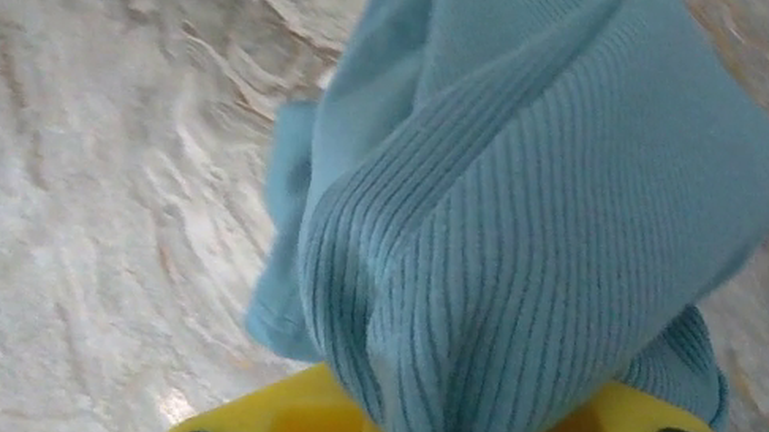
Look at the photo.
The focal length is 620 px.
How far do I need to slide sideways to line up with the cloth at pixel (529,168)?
About 12 mm to the right.
